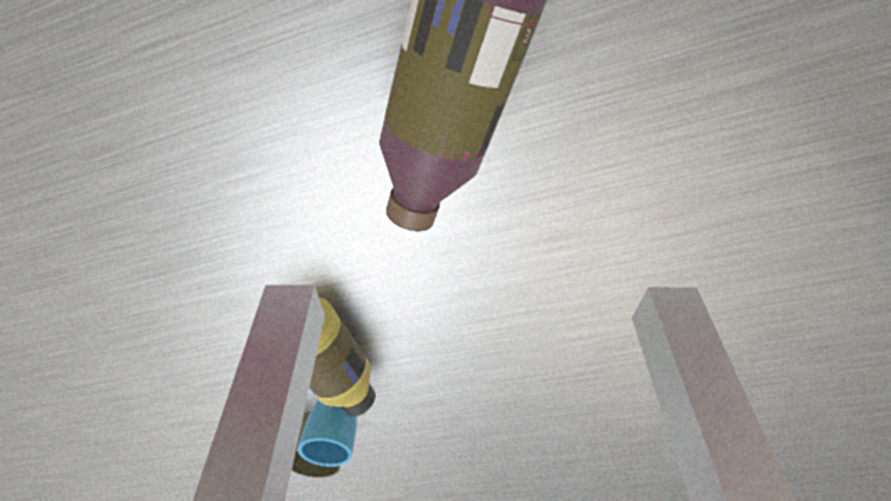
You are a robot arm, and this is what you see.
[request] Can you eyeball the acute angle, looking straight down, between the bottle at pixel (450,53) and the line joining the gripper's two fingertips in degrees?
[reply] 73°.
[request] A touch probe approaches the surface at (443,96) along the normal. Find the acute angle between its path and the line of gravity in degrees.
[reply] 8°.
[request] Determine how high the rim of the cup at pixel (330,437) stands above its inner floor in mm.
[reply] 48 mm.
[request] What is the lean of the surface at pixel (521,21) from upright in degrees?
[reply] 50°.
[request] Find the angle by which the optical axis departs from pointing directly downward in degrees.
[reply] 39°.
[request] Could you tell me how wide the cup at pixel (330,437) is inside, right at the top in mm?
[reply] 40 mm.
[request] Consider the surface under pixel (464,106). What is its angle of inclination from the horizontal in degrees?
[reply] 13°.
